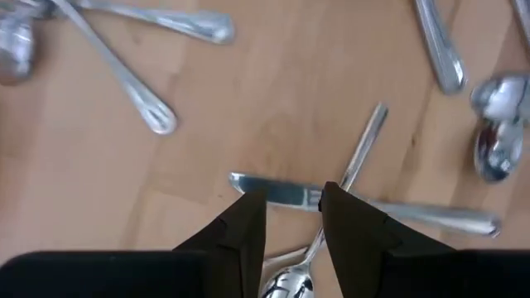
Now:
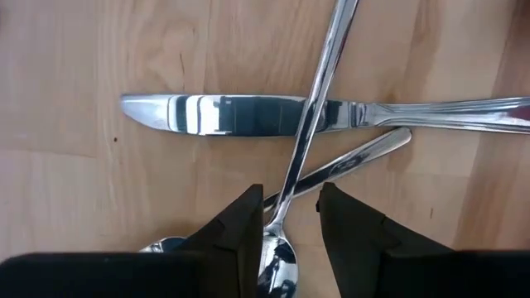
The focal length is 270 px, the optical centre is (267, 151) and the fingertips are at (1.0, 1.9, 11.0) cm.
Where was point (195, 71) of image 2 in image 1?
[274, 167]
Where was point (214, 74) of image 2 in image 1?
[285, 170]
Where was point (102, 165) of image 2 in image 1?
[208, 209]
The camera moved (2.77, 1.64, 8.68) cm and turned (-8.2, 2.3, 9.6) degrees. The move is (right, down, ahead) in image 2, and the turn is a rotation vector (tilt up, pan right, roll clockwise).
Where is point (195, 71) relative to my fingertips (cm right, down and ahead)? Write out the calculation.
In image 1: (274, 167)
Lens distortion: small
Without the rotation = (274, 167) rotated by (8.2, -2.3, -9.6) degrees = (263, 128)
Parallax in x = 263 - 195 = 68 px
Pixels from centre = 263 - 267 = -4 px
Depth = (focal length * move right - pixels from centre * move ahead) / parallax = (270 * 2.77 - (-4) * 8.68) / 68 = (747.9 - (-34.72)) / 68 = 782.62 / 68 = 11.5 cm
Right of the camera = (x - centre x) * depth / focal length = (195 - 267) * 11.5 / 270 = -3.1 cm
Down from the camera = (y - centre y) * depth / focal length = (71 - 151) * 11.5 / 270 = -3.4 cm
Offset = (right, down, depth) - fingertips = (-3.1, -3.4, 11.5) - (1.0, 1.9, 11.0) = (-4.1, -5.3, 0.5) cm
Between the fingers? no
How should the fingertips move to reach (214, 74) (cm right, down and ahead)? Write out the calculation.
In image 1: (285, 170)
Lens distortion: small
Without the rotation = (285, 170) rotated by (8.2, -2.3, -9.6) degrees = (274, 129)
Parallax in x = 274 - 214 = 60 px
Pixels from centre = 274 - 267 = 7 px
Depth = (focal length * move right - pixels from centre * move ahead) / parallax = (270 * 2.77 - 7 * 8.68) / 60 = (747.9 - 60.76) / 60 = 687.14 / 60 = 11.5 cm
Right of the camera = (x - centre x) * depth / focal length = (214 - 267) * 11.5 / 270 = -2.3 cm
Down from the camera = (y - centre y) * depth / focal length = (74 - 151) * 11.5 / 270 = -3.3 cm
Offset = (right, down, depth) - fingertips = (-2.3, -3.3, 11.5) - (1.0, 1.9, 11.0) = (-3.3, -5.2, 0.5) cm
Between the fingers? no
